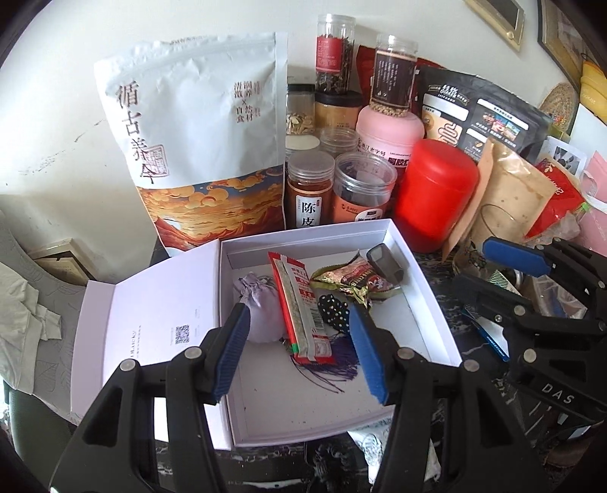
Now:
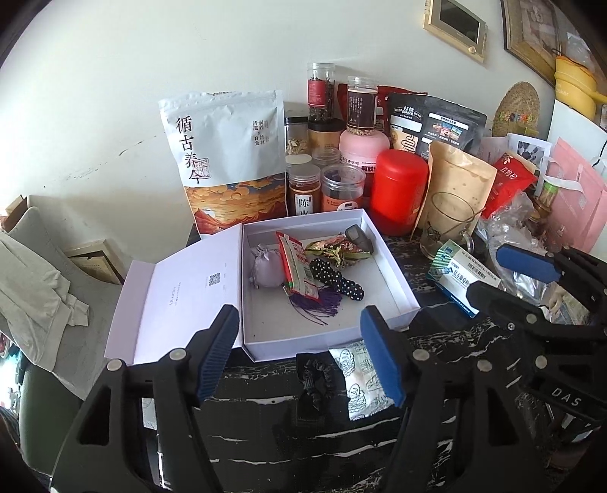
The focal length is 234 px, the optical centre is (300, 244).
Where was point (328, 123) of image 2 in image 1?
[343, 95]
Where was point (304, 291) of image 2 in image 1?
[314, 353]
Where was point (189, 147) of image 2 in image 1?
[135, 129]
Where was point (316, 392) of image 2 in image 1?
[331, 479]
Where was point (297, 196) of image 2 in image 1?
[299, 198]
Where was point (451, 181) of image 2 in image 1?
[500, 192]
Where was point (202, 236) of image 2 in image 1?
[169, 251]
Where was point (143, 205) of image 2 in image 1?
[106, 200]
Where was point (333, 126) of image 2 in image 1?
[349, 100]
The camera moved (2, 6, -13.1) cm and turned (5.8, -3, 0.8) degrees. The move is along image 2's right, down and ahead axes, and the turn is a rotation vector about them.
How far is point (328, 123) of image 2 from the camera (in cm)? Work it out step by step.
In image 1: (343, 95)
Lens distortion: too large to triangulate
Depth by eye ≈ 46.3 cm
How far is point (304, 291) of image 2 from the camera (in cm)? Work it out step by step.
In image 1: (314, 353)
Lens distortion: too large to triangulate
Depth by eye ≈ 32.8 cm
